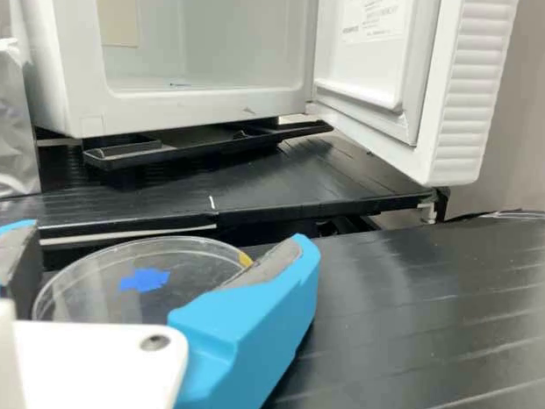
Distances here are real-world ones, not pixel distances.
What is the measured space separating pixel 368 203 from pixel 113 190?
0.701ft

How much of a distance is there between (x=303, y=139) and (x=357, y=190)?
201 mm

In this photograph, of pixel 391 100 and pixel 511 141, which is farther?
pixel 511 141

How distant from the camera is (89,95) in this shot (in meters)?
0.322

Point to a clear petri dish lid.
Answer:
(91,296)

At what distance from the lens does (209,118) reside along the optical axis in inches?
16.37

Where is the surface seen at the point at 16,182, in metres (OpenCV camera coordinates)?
(-0.203, -0.017, 0.310)

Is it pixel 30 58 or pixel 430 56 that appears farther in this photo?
pixel 30 58

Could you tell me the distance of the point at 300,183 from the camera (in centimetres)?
34.7

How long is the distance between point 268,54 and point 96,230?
1.201 feet

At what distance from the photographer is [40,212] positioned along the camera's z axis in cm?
28.3

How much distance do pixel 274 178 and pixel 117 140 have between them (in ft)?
0.511

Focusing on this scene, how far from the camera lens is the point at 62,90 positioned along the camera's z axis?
12.30 inches

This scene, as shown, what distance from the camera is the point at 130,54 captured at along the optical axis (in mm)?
611

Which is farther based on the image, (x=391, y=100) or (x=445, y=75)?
(x=391, y=100)

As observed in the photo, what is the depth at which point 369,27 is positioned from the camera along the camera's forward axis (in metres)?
0.329

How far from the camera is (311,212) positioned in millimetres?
304

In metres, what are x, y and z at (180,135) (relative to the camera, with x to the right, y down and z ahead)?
(-0.102, -0.077, 0.427)
